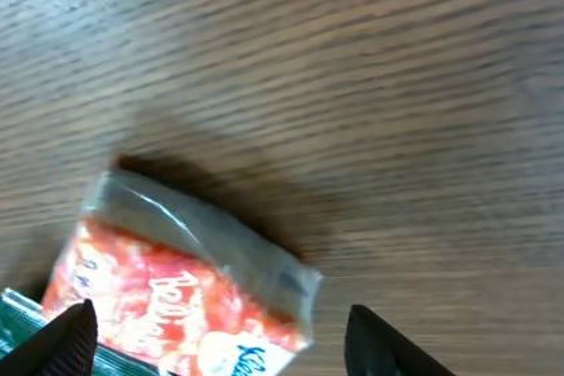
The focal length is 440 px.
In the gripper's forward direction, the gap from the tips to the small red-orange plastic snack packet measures 1.8 cm.
